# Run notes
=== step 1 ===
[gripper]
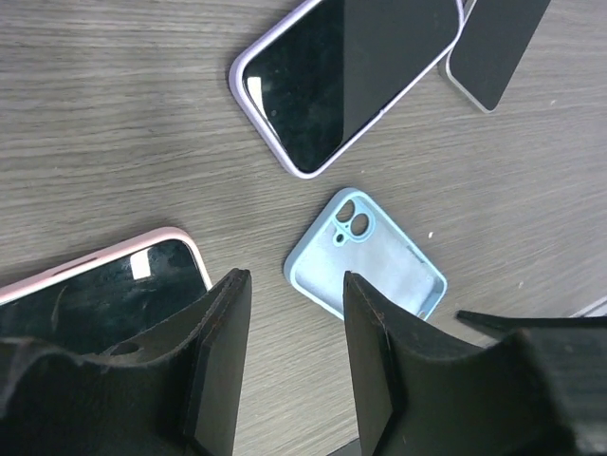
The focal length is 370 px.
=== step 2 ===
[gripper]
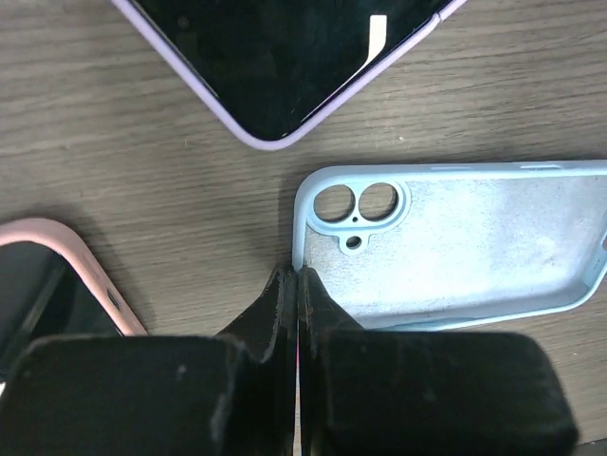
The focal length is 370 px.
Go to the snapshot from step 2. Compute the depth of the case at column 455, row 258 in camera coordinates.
It's 6.5 inches away.

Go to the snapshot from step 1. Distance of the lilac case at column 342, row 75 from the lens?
That's 8.0 inches.

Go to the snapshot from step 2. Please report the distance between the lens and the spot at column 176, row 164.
That's 4.9 inches.

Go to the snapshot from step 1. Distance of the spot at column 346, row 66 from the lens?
8.0 inches or so.

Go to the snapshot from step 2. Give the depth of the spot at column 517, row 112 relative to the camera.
Roughly 5.5 inches from the viewpoint.

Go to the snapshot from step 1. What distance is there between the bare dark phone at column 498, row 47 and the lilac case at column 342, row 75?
5.6 inches or so.

